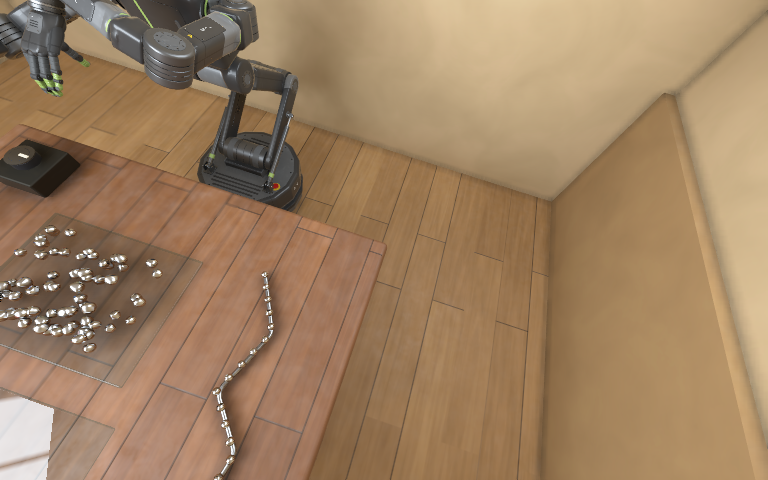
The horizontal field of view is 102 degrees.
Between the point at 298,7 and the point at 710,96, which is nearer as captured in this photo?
the point at 710,96

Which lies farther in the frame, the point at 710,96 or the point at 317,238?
the point at 710,96

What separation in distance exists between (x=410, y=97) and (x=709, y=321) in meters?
1.582

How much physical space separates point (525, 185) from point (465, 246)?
2.090 ft

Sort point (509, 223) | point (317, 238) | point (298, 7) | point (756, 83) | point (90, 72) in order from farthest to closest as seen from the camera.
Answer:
1. point (90, 72)
2. point (509, 223)
3. point (298, 7)
4. point (756, 83)
5. point (317, 238)

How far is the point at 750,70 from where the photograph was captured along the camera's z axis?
1.079m

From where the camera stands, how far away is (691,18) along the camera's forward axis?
1.164 metres

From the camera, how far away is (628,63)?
4.398 ft

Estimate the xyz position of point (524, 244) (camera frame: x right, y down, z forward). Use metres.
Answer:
(0.876, 0.028, 1.946)

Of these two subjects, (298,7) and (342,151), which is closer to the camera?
(298,7)

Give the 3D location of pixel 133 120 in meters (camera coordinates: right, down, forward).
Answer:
(-1.629, -0.777, 2.029)

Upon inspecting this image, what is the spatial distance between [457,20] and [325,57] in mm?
735

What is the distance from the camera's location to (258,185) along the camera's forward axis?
161.7 cm

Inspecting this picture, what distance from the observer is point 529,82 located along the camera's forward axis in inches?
60.04

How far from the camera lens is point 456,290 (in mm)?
1746

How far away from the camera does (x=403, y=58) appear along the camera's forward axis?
160.7cm

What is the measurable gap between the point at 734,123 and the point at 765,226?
1.406 ft

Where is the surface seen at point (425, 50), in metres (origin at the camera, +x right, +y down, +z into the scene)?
(0.205, -0.936, 1.542)

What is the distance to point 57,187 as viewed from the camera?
37.05 inches

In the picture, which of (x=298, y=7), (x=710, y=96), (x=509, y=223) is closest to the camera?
(x=710, y=96)

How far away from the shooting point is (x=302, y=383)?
778 mm

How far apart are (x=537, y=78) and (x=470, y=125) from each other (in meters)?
0.413

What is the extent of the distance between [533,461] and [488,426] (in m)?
0.233
